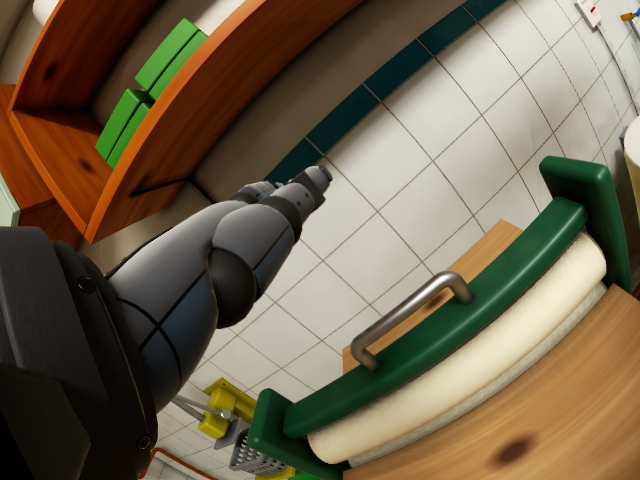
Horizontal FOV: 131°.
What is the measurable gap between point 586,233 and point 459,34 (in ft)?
1.510

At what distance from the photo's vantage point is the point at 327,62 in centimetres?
45.4

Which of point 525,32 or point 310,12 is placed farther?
point 525,32

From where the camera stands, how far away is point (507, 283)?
217 millimetres

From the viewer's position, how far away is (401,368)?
0.250 metres

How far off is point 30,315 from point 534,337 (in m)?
0.336

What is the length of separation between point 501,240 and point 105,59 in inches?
35.97

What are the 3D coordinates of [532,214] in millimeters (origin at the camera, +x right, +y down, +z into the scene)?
(502, -60, 527)

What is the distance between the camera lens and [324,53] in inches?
17.64

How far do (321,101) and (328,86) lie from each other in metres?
0.033

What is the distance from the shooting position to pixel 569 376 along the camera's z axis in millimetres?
183

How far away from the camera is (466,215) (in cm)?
53.8

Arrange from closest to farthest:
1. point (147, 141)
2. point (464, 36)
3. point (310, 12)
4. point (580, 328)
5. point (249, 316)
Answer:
point (580, 328), point (147, 141), point (310, 12), point (464, 36), point (249, 316)

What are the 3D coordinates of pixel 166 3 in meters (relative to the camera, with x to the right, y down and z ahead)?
(-0.345, -0.532, 0.401)

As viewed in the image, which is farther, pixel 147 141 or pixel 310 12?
pixel 310 12

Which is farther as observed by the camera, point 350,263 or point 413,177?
point 350,263

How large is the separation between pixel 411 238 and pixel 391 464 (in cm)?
42.3

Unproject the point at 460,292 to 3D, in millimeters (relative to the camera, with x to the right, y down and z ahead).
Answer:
(131, 49, 236)

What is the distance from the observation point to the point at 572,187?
196mm

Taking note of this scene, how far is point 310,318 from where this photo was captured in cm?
63.5

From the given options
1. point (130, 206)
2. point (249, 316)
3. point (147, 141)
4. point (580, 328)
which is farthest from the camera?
point (249, 316)

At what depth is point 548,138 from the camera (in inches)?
18.35

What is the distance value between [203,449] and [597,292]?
1391 millimetres
